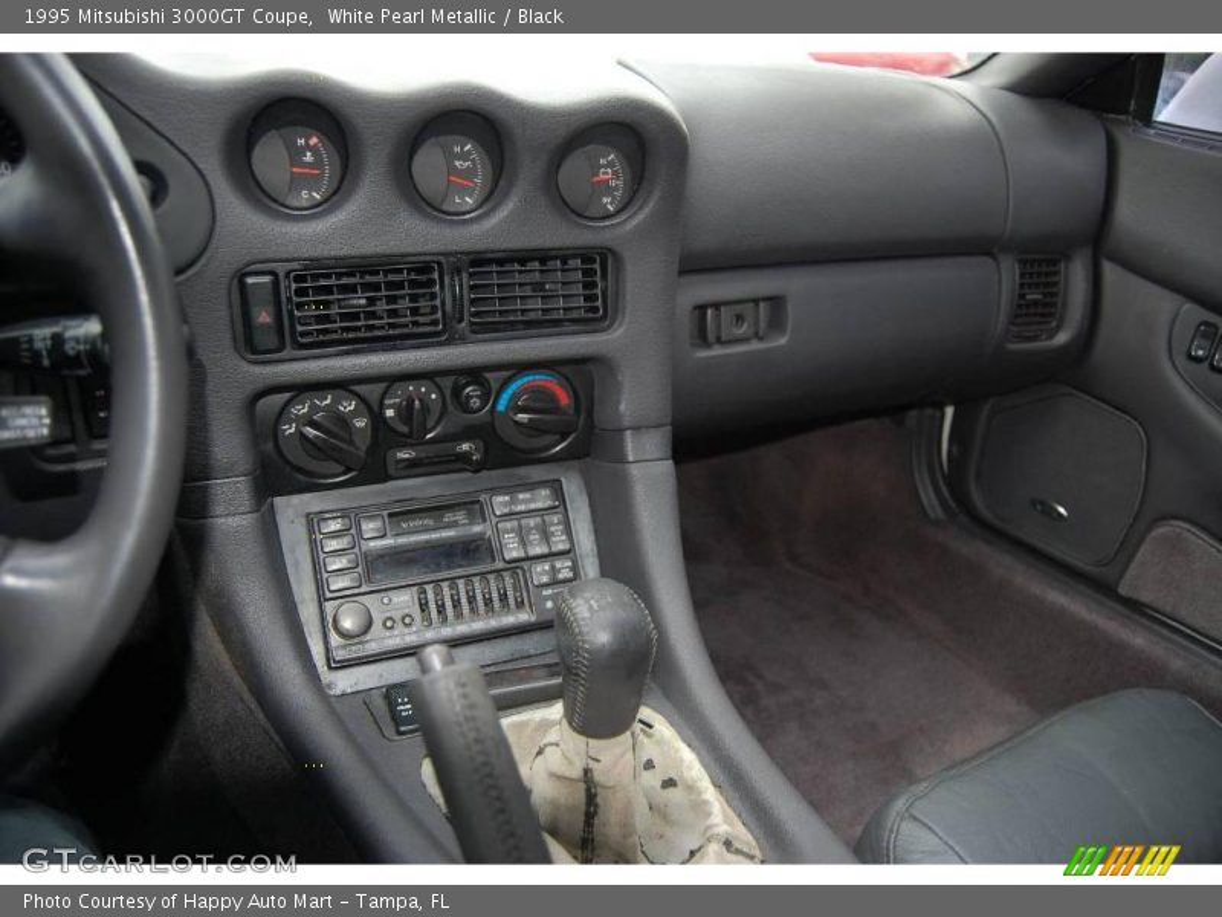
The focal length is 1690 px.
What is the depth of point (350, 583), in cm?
114.1
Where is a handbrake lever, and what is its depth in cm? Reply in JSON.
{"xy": [475, 763], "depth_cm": 85.7}
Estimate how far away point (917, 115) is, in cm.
134.9
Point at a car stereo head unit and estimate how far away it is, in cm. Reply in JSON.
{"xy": [442, 570], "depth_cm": 117.0}
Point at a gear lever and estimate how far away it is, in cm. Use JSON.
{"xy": [616, 751], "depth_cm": 102.5}
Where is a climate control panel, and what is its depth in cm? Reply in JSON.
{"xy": [425, 427], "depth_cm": 117.0}
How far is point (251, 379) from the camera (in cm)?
108.6
